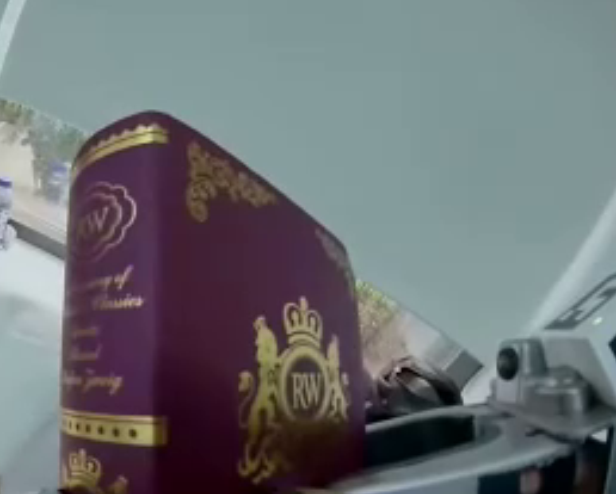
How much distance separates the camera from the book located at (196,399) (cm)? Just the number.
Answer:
8.9
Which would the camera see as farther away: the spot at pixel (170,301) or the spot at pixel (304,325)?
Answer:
spot at pixel (304,325)
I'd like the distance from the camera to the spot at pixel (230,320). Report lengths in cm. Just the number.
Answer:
10.5
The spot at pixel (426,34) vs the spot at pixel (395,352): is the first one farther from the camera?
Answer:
no
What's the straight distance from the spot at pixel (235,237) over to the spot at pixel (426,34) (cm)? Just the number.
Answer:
100.4
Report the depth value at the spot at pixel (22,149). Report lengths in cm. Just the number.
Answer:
104.6
